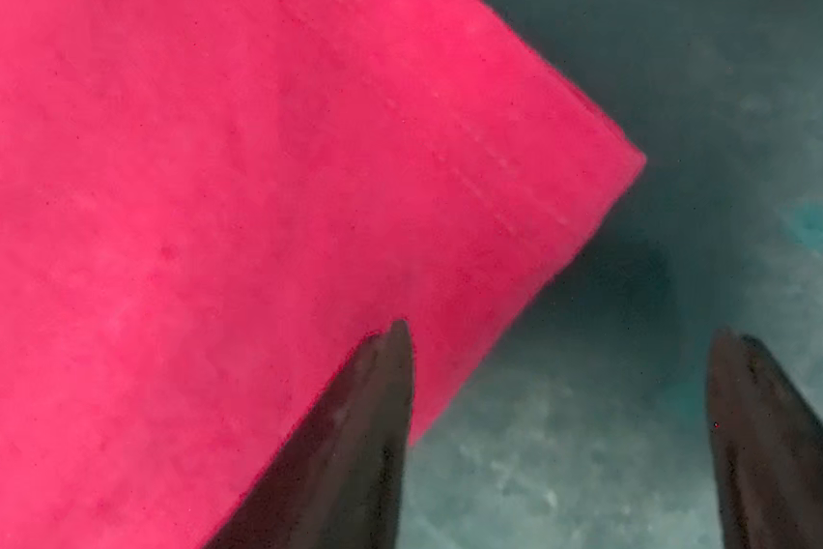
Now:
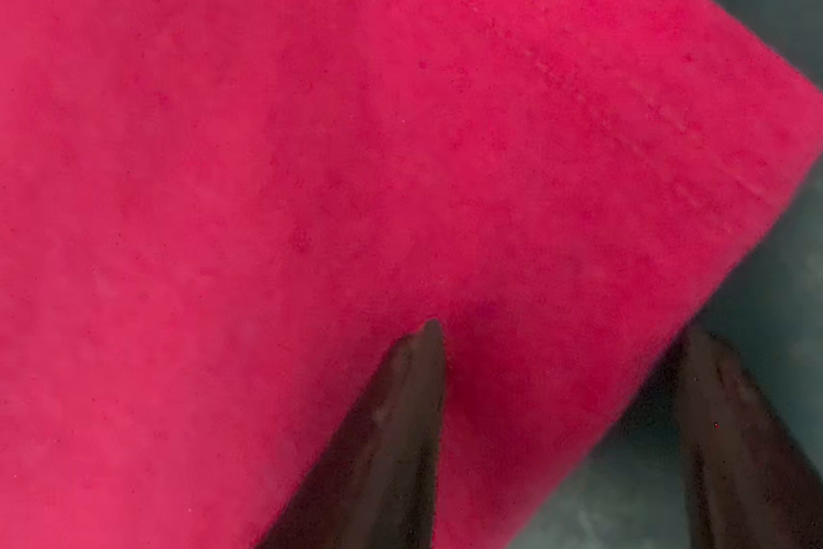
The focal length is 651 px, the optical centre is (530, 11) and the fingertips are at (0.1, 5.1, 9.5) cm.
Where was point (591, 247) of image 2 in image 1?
[423, 264]
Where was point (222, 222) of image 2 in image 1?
[97, 228]
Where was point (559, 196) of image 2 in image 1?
[398, 218]
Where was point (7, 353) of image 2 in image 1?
out of view
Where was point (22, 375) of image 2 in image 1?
out of view
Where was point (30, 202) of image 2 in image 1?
out of view
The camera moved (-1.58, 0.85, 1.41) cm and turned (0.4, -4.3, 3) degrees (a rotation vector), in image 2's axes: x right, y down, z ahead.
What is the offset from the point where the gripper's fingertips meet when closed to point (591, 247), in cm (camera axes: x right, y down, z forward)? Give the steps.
In image 1: (423, 264)
Lens distortion: small
With the camera's turn undone = (423, 264) rotated by (-0.4, 4.3, -3) degrees = (486, 271)
Shift in x = 486 − 591 = -105 px
Pixels from centre = 486 − 530 = -44 px
Depth = (focal length × move right − pixels from centre × move ahead) ÷ shift = (651 × (-1.58) − (-44) × 1.41) ÷ (-105) = (-1028.58 − (-62.04)) ÷ (-105) = -966.54 ÷ (-105) = 9.2 cm
Right of the camera ≈ 0.9 cm
Down from the camera ≈ 3.1 cm
Offset = (right, down, depth) − fingertips = (0.9, 3.1, 9.2) − (0.1, 5.1, 9.5) = (0.8, -2.0, -0.3) cm
Between the fingers? no
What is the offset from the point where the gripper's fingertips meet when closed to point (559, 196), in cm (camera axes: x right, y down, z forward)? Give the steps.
In image 1: (398, 218)
Lens distortion: small
With the camera's turn undone = (398, 218) rotated by (-0.4, 4.3, -3) degrees = (459, 226)
Shift in x = 459 − 559 = -100 px
Pixels from centre = 459 − 530 = -71 px
Depth = (focal length × move right − pixels from centre × move ahead) ÷ shift = (651 × (-1.58) − (-71) × 1.41) ÷ (-100) = (-1028.58 − (-100.11)) ÷ (-100) = -928.47 ÷ (-100) = 9.3 cm
Right of the camera = (x − centre x) × depth ÷ focal length = (559 − 530) × 9.3 ÷ 651 = 0.4 cm
Down from the camera = (y − centre y) × depth ÷ focal length = (196 − 11) × 9.3 ÷ 651 = 2.6 cm
Offset = (right, down, depth) − fingertips = (0.4, 2.6, 9.3) − (0.1, 5.1, 9.5) = (0.3, -2.5, -0.2) cm
Between the fingers? no
